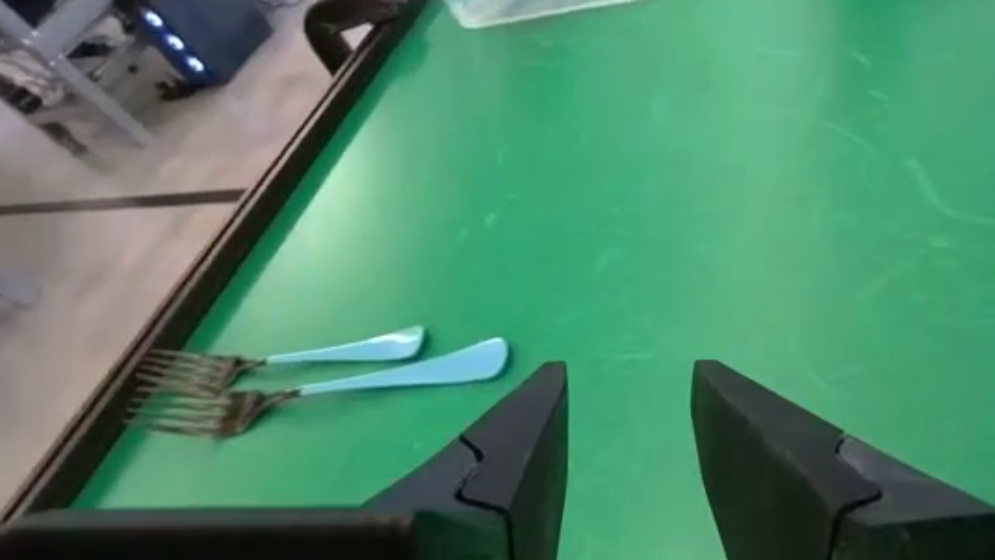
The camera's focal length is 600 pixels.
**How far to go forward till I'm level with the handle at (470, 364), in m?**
It's 0.152 meters.

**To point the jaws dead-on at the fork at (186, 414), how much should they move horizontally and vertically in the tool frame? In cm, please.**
Aligning the claw with the fork at (186, 414) in the gripper frame takes 22.5 centimeters to the left and 12.4 centimeters down.

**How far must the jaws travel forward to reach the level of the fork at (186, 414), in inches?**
Close to 7.4 inches.

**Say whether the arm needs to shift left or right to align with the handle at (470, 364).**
I'd say left.

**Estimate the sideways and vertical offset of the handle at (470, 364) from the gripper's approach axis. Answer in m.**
The sideways and vertical offset from the gripper's axis to the handle at (470, 364) is 0.058 meters to the left and 0.074 meters down.

